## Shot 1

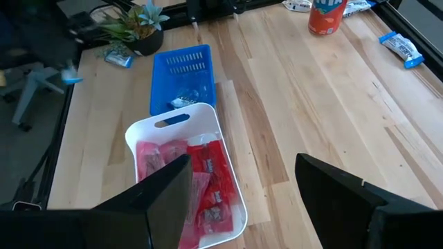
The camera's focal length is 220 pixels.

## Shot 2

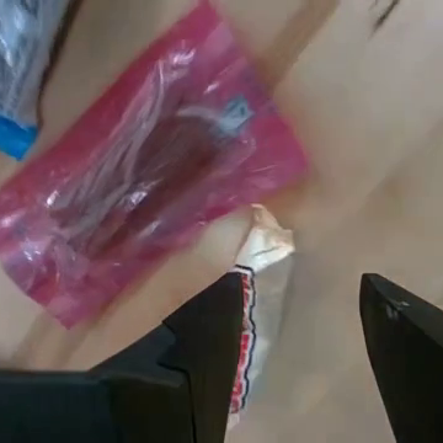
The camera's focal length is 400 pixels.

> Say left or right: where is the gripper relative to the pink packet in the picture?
Right.
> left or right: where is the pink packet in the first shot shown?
Left.
